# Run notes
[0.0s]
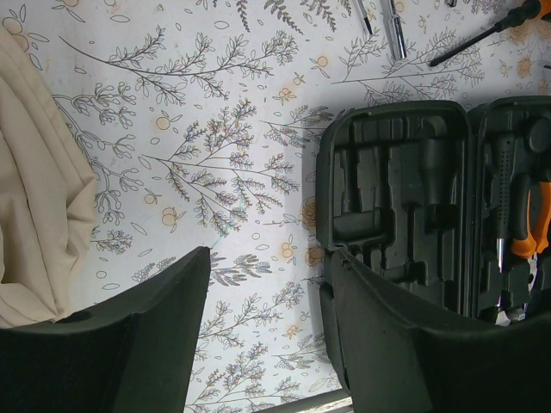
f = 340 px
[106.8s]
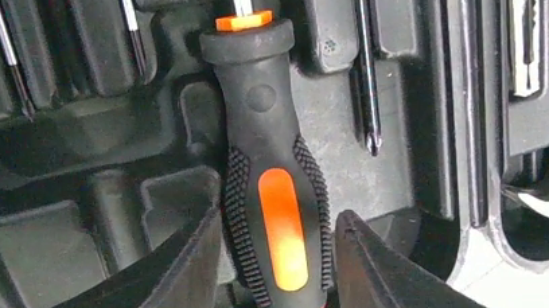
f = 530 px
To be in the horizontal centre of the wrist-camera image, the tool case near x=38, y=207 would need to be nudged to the right.
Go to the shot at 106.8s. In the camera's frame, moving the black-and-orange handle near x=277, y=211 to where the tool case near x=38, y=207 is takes 0.062 m left, 0.002 m up and 0.009 m back.
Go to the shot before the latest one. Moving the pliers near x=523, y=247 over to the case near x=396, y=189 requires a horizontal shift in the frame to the left.
